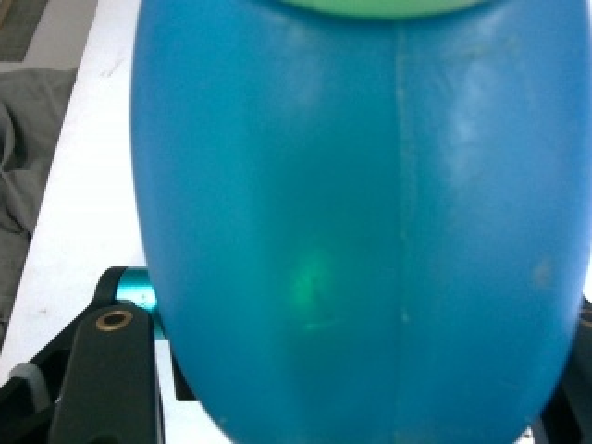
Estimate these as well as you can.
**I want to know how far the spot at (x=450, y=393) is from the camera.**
58 mm

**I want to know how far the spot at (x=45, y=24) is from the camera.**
1215 mm

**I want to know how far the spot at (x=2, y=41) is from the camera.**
1189 mm

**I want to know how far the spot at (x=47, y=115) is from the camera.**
287 mm

